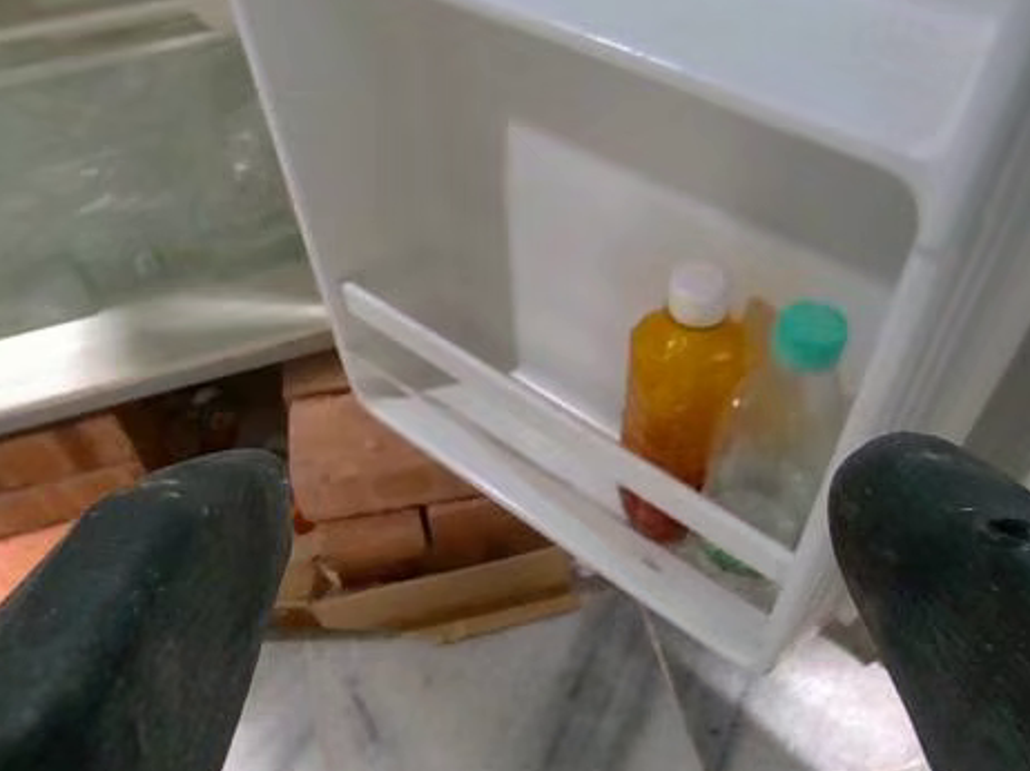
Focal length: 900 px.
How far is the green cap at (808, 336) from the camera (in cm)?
37.7
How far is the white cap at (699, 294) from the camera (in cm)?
43.4
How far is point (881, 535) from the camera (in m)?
0.091
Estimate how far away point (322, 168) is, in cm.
49.0
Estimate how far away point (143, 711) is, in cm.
6.5
